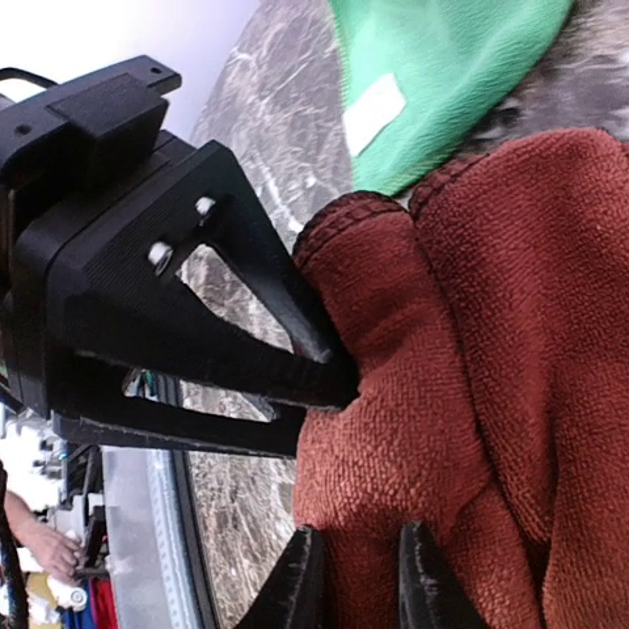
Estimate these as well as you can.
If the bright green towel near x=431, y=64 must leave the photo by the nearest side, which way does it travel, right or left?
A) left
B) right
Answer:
B
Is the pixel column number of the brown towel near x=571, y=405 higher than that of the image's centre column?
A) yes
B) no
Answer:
A
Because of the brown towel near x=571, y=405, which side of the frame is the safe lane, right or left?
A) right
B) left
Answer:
B
